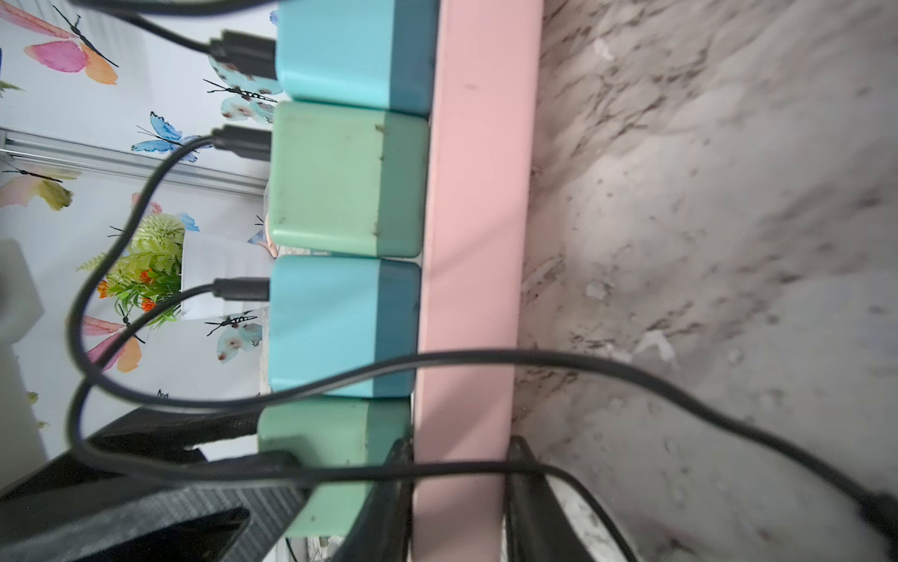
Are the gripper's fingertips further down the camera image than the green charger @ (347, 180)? yes
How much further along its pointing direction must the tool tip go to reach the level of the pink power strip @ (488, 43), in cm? 2.5 centimetres
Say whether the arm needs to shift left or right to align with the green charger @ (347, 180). left
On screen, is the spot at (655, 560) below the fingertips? yes
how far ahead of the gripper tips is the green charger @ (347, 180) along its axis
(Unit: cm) 2.0 centimetres
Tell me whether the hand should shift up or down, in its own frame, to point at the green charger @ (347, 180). up
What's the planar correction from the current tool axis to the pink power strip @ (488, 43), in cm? right 0.8 centimetres and up 10.1 centimetres
